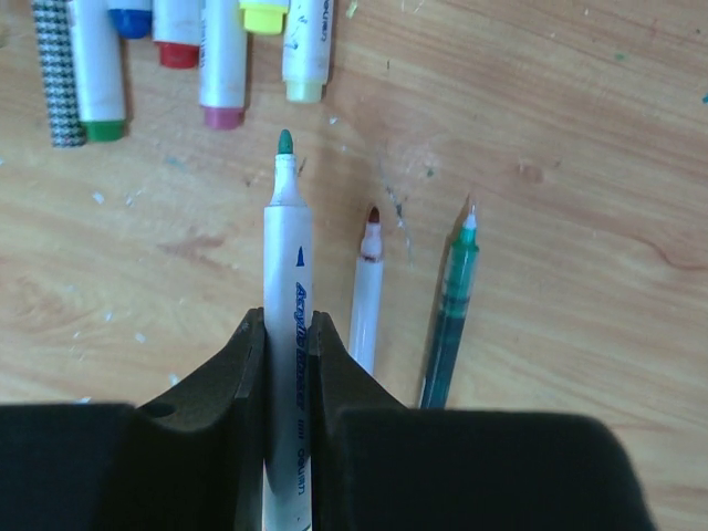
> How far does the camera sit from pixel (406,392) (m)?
0.184
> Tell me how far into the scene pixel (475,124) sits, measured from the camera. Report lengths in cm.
14.8
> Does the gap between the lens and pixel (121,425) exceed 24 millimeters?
Yes
